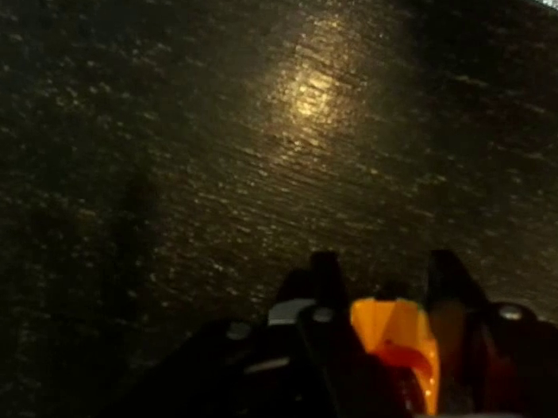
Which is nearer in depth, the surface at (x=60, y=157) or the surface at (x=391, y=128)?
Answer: The surface at (x=60, y=157)
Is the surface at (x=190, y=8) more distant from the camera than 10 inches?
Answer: No
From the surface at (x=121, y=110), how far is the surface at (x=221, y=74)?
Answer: 1.3 inches
